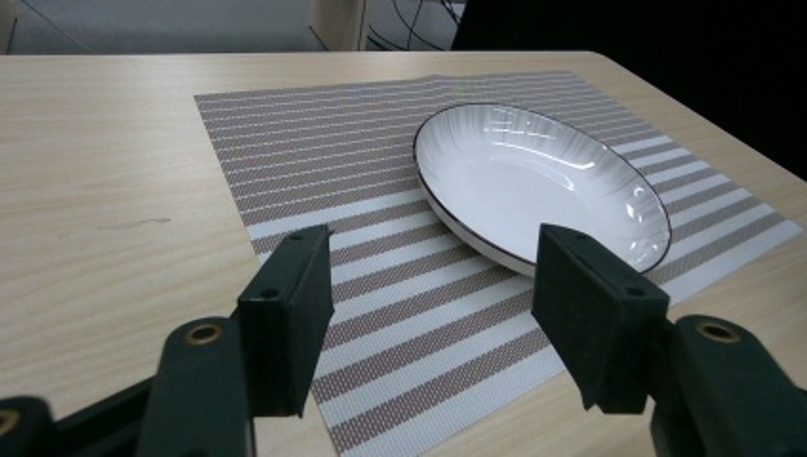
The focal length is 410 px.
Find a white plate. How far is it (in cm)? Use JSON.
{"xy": [516, 172], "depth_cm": 33.9}
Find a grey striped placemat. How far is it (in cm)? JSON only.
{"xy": [438, 351], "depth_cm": 21.2}
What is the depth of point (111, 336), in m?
0.184
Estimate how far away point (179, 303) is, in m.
0.201
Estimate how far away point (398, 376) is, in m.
0.198
